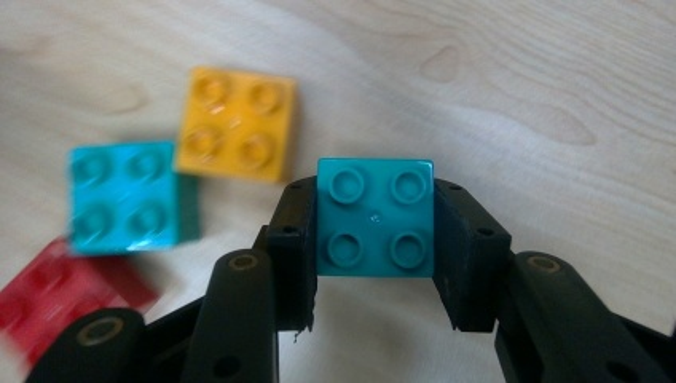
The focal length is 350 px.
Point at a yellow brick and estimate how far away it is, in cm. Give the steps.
Pixel: (238, 123)
Opposite edges: (183, 117), (291, 132)
Apparent size = sqrt((291 - 183)^2 + (132 - 117)^2) = 109 px
Real size: about 3.2 cm
Depth = focal length * real size / apparent size = 350 * 3.2 / 109 = 10.3 cm
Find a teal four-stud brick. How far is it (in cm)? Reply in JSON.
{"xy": [375, 217], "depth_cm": 9.0}
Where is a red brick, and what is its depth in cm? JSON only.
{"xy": [61, 294], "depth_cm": 10.0}
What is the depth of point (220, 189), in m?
0.120
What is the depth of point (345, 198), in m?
0.089
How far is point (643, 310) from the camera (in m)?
0.115
